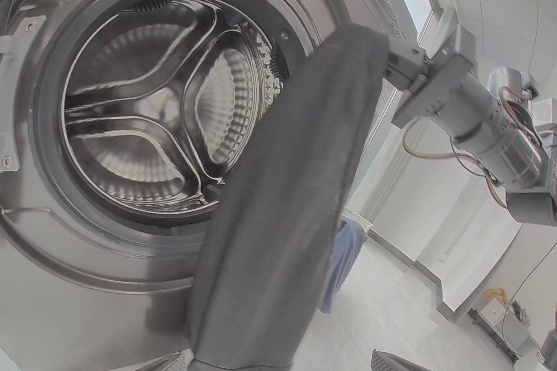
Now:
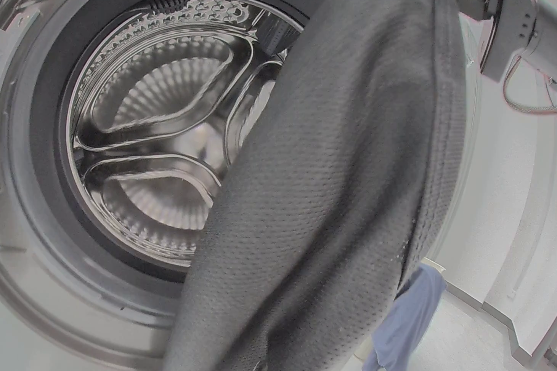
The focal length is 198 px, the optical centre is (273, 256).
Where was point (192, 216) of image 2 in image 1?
[147, 169]
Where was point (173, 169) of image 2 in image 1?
[133, 128]
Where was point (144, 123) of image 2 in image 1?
[108, 86]
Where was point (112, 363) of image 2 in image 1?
[106, 287]
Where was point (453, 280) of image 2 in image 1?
[391, 240]
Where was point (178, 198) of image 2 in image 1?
[134, 153]
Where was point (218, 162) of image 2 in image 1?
[174, 121]
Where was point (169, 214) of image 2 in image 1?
[125, 167]
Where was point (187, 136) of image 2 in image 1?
[148, 99]
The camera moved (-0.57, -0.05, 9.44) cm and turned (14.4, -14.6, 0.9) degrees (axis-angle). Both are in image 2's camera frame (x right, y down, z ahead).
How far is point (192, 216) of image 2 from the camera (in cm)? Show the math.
Match in image 1: (147, 169)
Lens distortion: too large to triangulate
Estimated depth ≈ 39.5 cm
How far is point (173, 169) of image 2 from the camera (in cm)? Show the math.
Match in image 1: (133, 128)
Lens distortion: too large to triangulate
Estimated depth ≈ 33.4 cm
